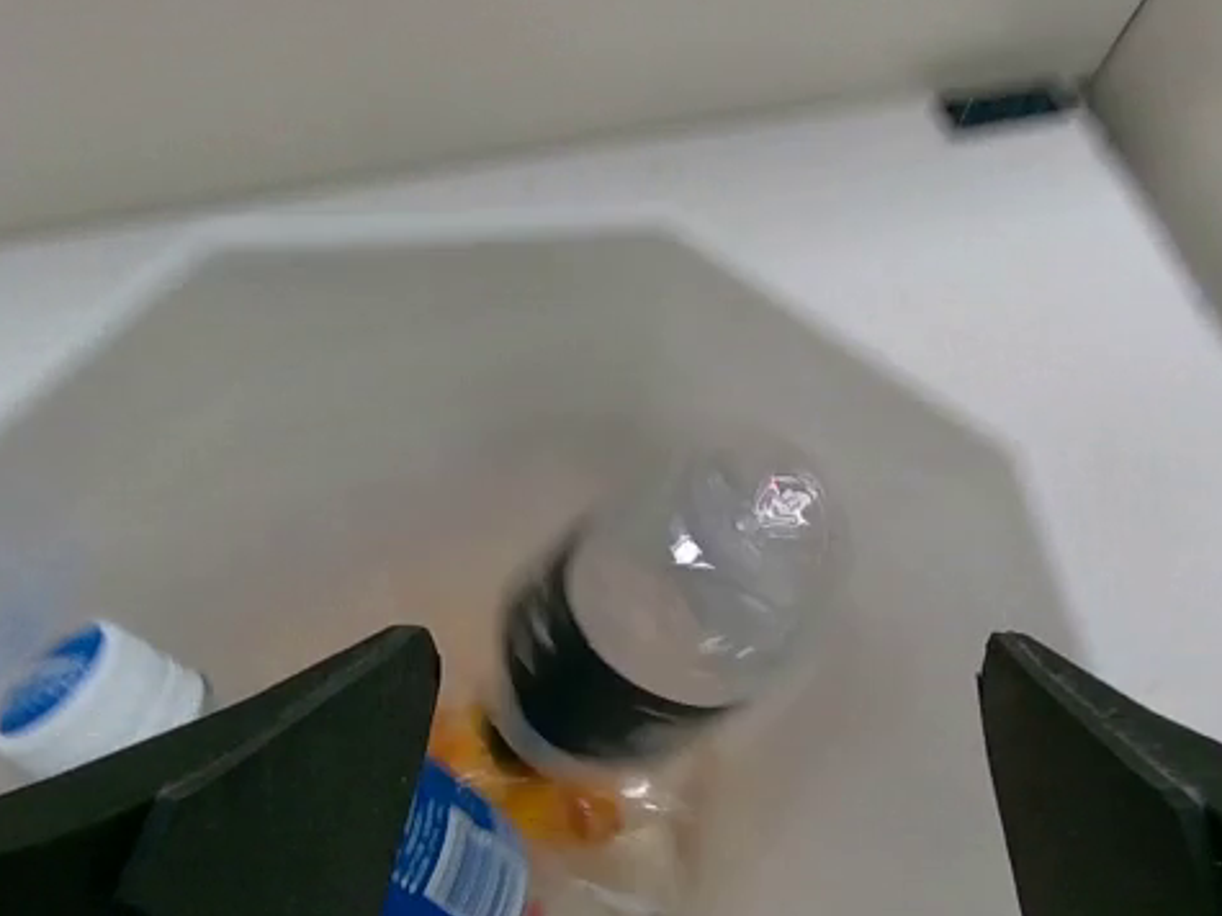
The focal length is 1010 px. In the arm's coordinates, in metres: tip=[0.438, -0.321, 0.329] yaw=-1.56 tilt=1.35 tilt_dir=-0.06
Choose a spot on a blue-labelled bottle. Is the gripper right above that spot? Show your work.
Blue-labelled bottle: at (438, 904)
Going straight down, the gripper lands at: (502, 893)
Error right in the image ≈ -0.030 m
Error up in the image ≈ -0.028 m
Image right, in the arm's axes = (cos(yaw), sin(yaw)) = (cos(-1.56), sin(-1.56)) = (0.011, -1.000)
Image up, in the arm's axes = (-sin(yaw), cos(yaw)) = (1.000, 0.011)
Move = error right · image right + error up · image up = -0.030 · (0.011, -1.000) + (-0.028) · (1.000, 0.011) = (-0.028, 0.030) m
New position = tip + move = (0.438, -0.321) + (-0.028, 0.030) = (0.410, -0.291) m
Distance to move = √((-0.028)² + 0.030²) = 0.041 m
Lined up (within 0.02 m)? 0.041 ≥ 0.02, so no
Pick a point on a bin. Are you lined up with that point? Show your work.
Bin: at (914, 505)
Going straight down, the gripper lands at: (502, 893)
Error right in the image ≈ 0.186 m
Error up in the image ≈ 0.198 m
Image right, in the arm's axes = (cos(yaw), sin(yaw)) = (cos(-1.56), sin(-1.56)) = (0.011, -1.000)
Image up, in the arm's axes = (-sin(yaw), cos(yaw)) = (1.000, 0.011)
Move = error right · image right + error up · image up = 0.186 · (0.011, -1.000) + 0.198 · (1.000, 0.011) = (0.200, -0.184) m
New position = tip + move = (0.438, -0.321) + (0.200, -0.184) = (0.638, -0.505) m
Distance to move = √(0.200² + (-0.184)²) = 0.272 m
Lined up (within 0.02 m)? 0.272 ≥ 0.02, so no
